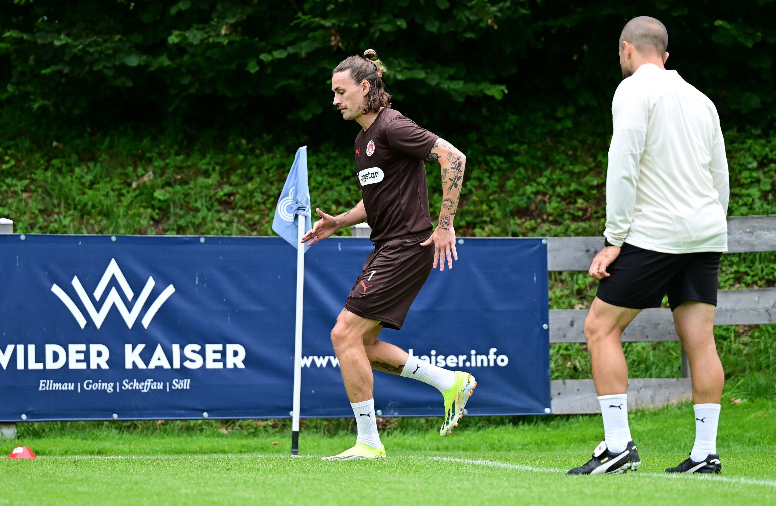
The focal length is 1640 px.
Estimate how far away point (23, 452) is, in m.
10.336
